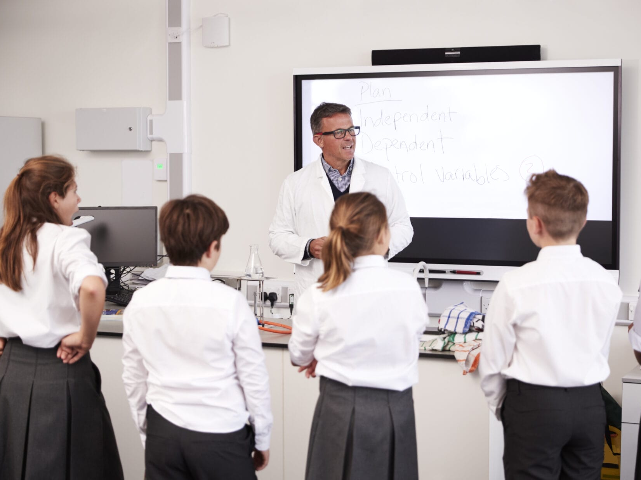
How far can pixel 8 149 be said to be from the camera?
4.15 metres

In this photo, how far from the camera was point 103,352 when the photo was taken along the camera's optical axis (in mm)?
2849

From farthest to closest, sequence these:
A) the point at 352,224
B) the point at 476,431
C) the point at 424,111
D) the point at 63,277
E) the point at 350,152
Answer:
the point at 424,111 → the point at 350,152 → the point at 476,431 → the point at 63,277 → the point at 352,224

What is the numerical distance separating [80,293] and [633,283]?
278 centimetres

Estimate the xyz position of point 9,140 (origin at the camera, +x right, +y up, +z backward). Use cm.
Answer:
(-194, 62, -415)

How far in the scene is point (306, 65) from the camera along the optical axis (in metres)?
3.79

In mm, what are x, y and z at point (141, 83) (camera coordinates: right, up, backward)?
(-1111, 973, -4100)

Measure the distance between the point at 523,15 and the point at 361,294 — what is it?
2.48 metres

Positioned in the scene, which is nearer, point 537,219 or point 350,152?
point 537,219

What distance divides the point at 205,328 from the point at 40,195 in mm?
707

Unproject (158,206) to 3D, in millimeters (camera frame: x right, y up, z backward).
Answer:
(-990, 203, -4027)

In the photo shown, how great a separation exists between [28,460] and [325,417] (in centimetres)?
96

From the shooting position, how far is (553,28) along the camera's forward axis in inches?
135

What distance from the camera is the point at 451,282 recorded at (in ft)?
11.9

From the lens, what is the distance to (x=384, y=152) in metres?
3.63

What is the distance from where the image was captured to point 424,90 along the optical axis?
3.55m

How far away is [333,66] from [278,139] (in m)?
0.53

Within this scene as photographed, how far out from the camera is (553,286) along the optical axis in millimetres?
1614

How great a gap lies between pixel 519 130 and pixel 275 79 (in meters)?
1.43

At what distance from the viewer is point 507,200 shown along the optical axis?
347cm

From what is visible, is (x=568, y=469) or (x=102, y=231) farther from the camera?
(x=102, y=231)

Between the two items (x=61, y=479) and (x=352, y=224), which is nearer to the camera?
(x=352, y=224)

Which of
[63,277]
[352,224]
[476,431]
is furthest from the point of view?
[476,431]
